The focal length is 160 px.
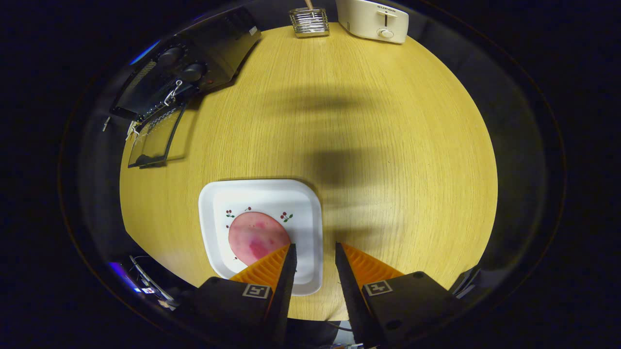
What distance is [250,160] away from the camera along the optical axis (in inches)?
6.70

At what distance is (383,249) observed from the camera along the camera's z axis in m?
0.14

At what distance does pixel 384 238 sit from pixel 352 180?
8.1cm

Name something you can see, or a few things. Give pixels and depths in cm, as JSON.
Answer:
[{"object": "white plate", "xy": [305, 203], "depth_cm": 15.8}, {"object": "pink meat slice", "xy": [257, 237], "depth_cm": 15.5}, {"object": "desk", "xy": [388, 145], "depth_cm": 15.7}]

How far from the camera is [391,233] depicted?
0.470ft

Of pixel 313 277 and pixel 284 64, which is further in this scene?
pixel 284 64

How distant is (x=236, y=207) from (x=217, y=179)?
2.05 inches

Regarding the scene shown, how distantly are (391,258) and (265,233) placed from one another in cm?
14.6

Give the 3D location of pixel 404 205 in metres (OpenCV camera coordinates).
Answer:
(0.097, 0.036, 0.147)

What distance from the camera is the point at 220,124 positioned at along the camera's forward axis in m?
0.19

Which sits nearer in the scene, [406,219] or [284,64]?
[406,219]

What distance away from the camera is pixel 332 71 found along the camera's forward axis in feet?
0.61

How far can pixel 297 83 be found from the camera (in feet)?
0.62

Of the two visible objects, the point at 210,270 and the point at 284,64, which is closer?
the point at 210,270

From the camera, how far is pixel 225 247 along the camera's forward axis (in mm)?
159

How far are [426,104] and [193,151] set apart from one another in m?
0.37

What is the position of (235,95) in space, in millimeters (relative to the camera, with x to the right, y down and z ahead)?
(-133, -156, 199)

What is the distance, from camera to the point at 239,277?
0.259ft
